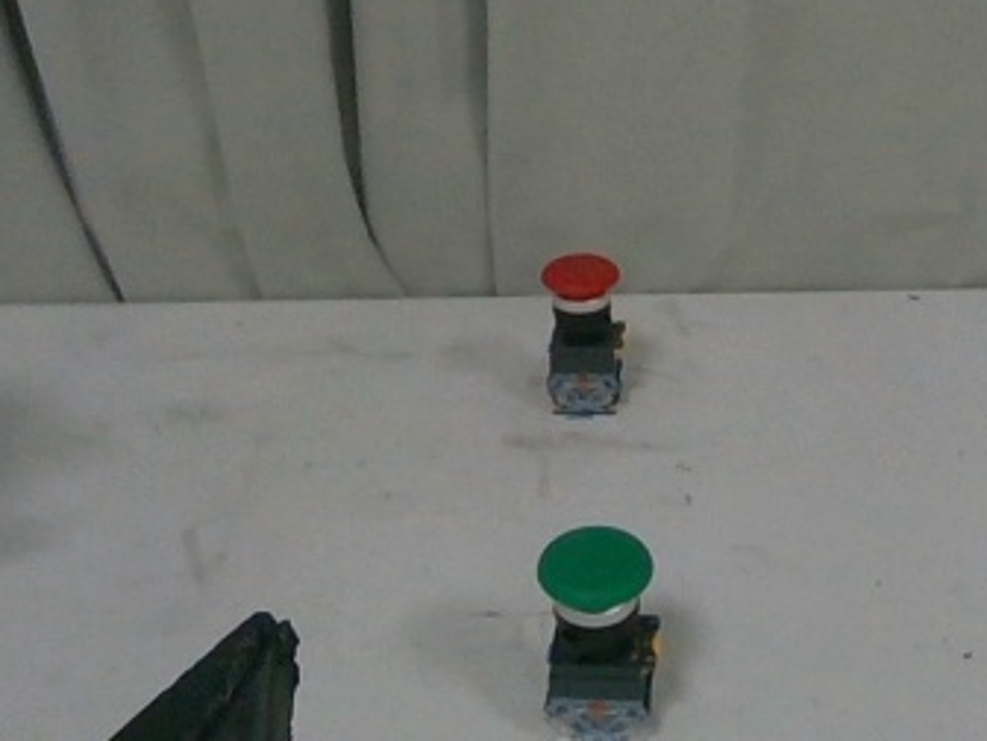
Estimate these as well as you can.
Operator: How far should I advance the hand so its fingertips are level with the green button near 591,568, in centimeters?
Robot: Approx. 22.1 centimeters
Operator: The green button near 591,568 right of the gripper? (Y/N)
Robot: N
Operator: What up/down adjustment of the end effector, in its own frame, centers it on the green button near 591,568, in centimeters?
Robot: 18.2 centimeters down
